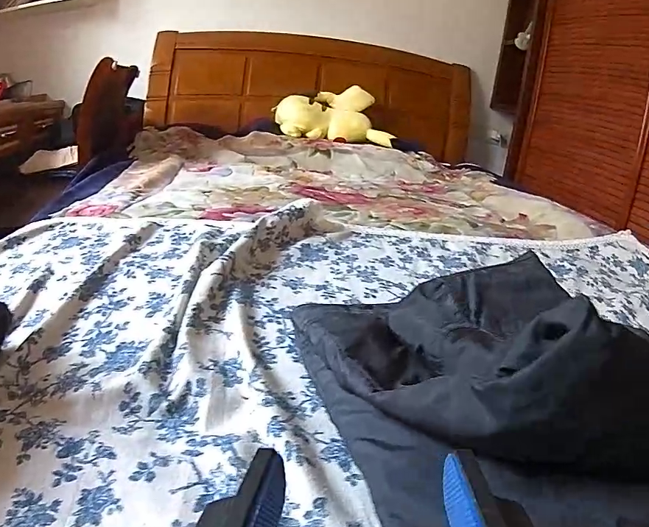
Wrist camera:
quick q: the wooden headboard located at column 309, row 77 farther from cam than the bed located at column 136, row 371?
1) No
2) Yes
2
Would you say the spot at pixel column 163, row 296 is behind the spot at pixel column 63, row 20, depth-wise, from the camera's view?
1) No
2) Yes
1
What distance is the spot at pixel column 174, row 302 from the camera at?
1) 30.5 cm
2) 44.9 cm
2
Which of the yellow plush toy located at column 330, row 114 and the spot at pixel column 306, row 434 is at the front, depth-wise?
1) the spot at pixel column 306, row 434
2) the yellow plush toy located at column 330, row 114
1
